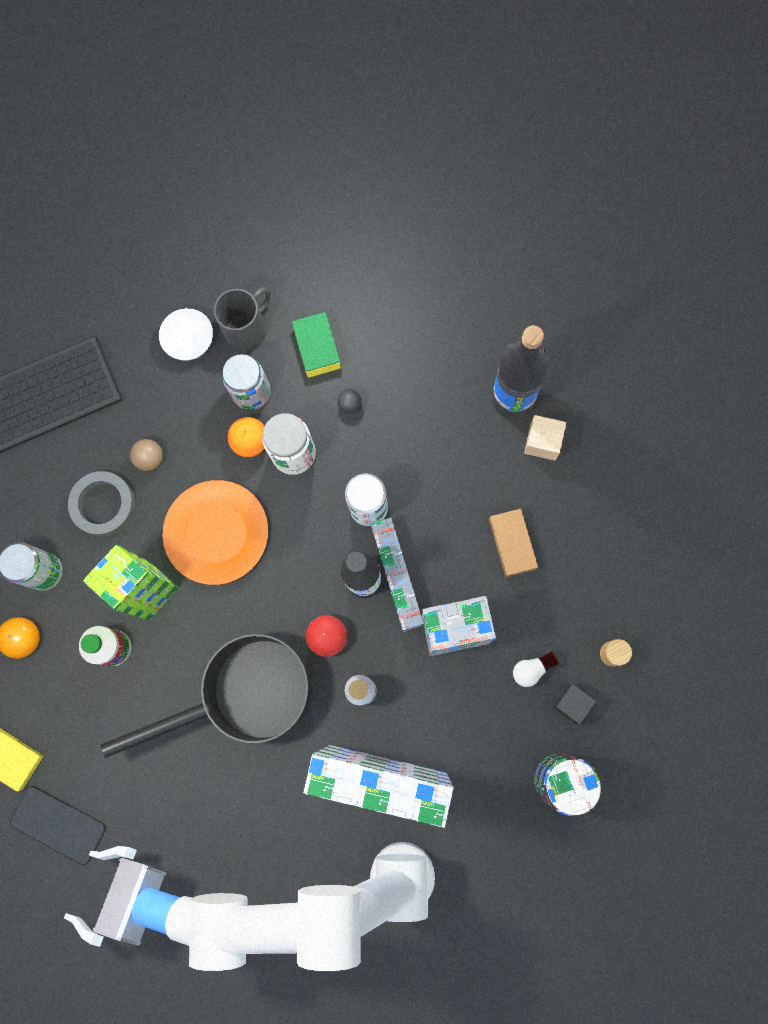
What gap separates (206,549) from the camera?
169.2cm

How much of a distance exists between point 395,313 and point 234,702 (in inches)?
29.11

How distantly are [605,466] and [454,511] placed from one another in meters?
0.274

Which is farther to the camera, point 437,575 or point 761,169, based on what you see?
point 761,169

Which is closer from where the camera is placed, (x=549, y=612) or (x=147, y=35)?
(x=549, y=612)

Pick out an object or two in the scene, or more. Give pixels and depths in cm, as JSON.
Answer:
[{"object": "can", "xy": [366, 499], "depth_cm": 158.0}]

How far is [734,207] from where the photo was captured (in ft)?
5.864

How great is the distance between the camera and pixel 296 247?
179.9 centimetres

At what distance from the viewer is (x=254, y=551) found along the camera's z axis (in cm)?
168.0

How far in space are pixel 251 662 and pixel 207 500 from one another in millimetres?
291

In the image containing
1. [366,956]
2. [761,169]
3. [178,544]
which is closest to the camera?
[366,956]

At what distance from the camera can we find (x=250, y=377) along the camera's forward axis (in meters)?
1.639

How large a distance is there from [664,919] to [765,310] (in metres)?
1.050

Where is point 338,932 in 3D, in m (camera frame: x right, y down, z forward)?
(-0.055, 0.507, 1.183)

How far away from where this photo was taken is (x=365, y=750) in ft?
5.326

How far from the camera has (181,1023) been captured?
1552mm

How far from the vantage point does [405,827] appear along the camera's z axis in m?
1.598

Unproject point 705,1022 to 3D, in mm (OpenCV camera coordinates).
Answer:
(501, 795, 1529)
